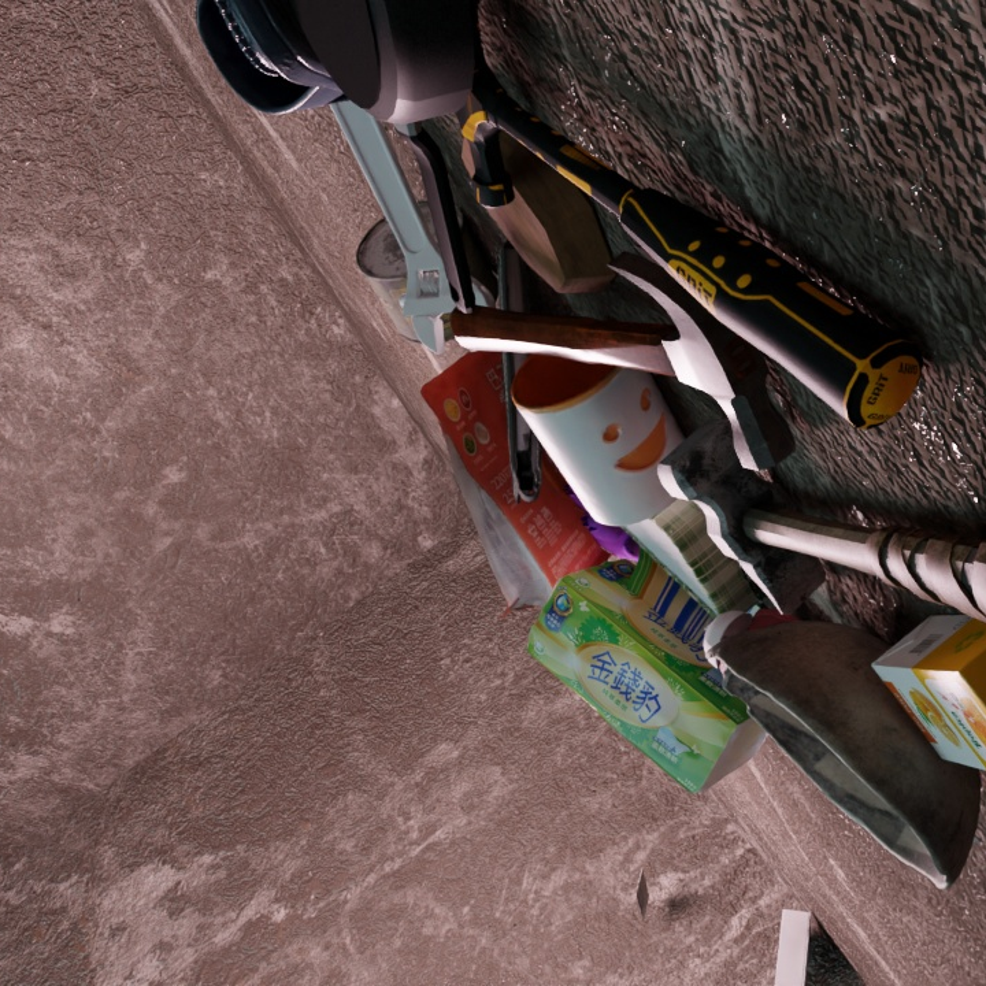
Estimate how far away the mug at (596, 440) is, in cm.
79.6
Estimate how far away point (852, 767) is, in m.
0.65
